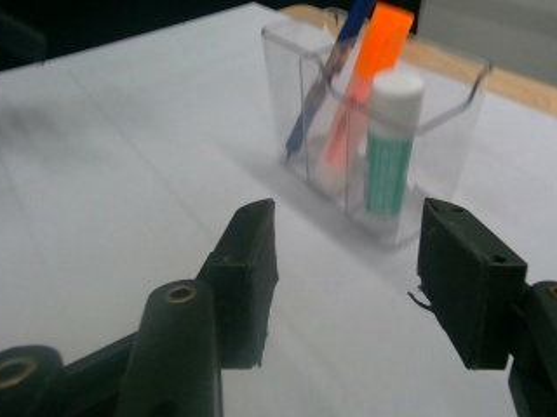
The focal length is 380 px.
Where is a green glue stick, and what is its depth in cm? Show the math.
Position in the image: (397, 87)
Endpoints: (377, 216), (400, 74)
Span in the image = √((400 − 377)² + (216 − 74)²) = 144 px
True span ≈ 8.3 cm
Distance from the camera = focal length × true span ÷ span in the image = 380 × 8.3 ÷ 144 = 21.9 cm
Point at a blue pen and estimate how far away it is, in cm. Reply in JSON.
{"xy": [308, 110], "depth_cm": 22.9}
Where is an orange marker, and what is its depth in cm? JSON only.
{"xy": [338, 150], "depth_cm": 22.4}
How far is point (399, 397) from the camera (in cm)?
17.2
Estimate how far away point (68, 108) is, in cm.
38.0
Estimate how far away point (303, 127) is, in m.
0.244
